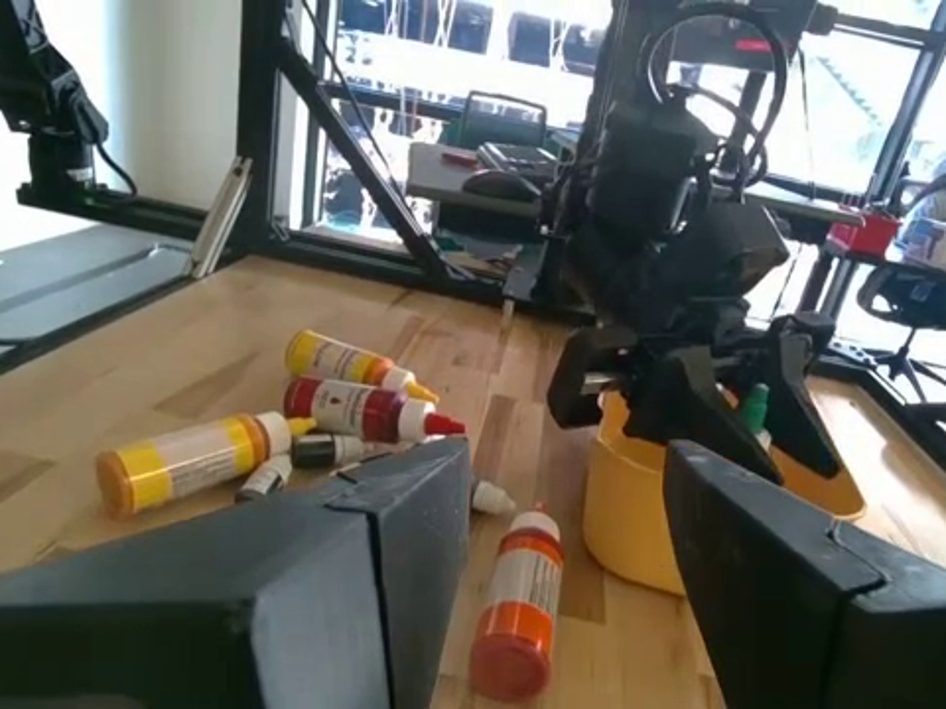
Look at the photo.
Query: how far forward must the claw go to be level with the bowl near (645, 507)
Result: ~18.5 centimeters
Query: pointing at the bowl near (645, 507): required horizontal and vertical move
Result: Right 5.7 centimeters, down 13.2 centimeters
